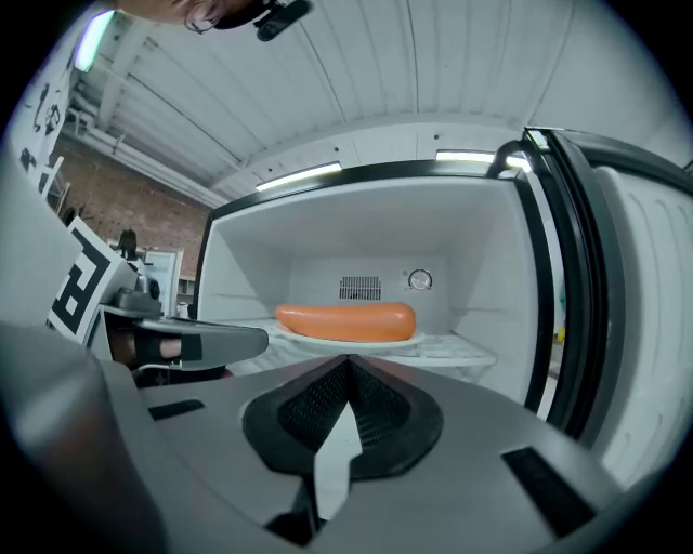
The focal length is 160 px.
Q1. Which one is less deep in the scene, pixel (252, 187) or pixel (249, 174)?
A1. pixel (249, 174)

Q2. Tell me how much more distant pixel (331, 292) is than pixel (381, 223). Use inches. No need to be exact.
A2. 6 inches

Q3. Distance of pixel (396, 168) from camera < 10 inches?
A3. yes

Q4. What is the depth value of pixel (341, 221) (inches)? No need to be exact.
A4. 8 inches

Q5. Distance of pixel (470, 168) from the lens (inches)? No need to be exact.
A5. 4 inches

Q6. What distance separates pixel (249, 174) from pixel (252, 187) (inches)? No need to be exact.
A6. 14 inches

